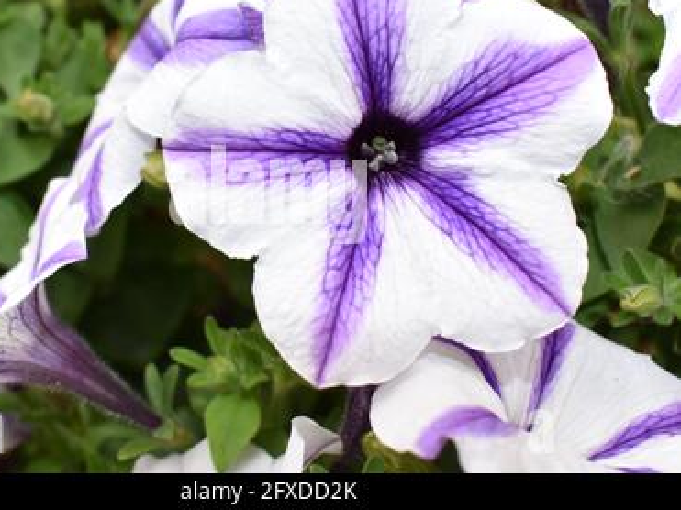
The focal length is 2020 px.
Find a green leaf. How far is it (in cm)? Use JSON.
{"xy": [10, 52], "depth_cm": 38.7}
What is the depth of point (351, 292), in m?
0.29
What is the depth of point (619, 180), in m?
0.32
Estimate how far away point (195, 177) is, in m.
0.29
